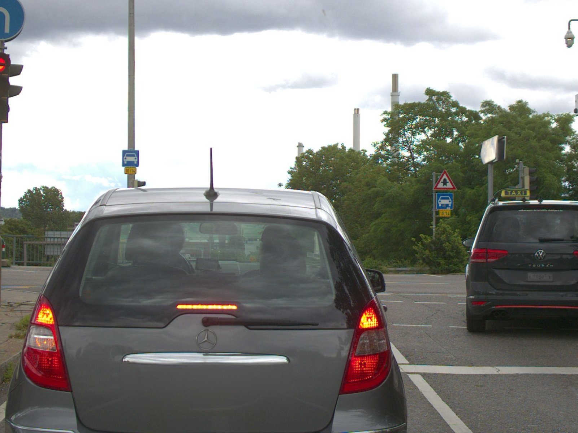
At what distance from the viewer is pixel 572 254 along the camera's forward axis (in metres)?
13.9

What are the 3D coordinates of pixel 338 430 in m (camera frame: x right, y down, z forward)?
(0.20, 0.88, 5.12)

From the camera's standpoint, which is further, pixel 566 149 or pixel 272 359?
pixel 566 149

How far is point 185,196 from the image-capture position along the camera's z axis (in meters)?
5.74

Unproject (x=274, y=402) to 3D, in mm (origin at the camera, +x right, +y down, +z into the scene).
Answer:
(-58, 741, 4966)

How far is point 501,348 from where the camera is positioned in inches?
532

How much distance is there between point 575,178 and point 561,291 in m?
44.2

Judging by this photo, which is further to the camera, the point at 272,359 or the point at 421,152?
the point at 421,152

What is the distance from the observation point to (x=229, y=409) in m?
5.22

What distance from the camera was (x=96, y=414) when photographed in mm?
5056

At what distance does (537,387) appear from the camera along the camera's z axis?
10.5 meters

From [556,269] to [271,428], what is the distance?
9261 mm

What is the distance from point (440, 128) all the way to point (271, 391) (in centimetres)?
6862

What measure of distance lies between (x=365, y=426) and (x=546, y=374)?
6.51 meters

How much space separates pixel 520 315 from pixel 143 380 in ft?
31.1

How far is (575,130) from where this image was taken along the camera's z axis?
193 feet

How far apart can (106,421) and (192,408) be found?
367mm

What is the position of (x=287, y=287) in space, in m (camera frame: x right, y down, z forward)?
(-0.01, 0.30, 5.30)

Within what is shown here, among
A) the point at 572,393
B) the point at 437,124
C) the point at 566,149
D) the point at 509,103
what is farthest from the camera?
the point at 437,124

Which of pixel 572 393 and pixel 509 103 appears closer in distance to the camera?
pixel 572 393

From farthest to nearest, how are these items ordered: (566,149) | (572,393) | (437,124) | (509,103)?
1. (437,124)
2. (509,103)
3. (566,149)
4. (572,393)

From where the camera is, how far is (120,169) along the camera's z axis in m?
43.5

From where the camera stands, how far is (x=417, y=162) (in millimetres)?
73284
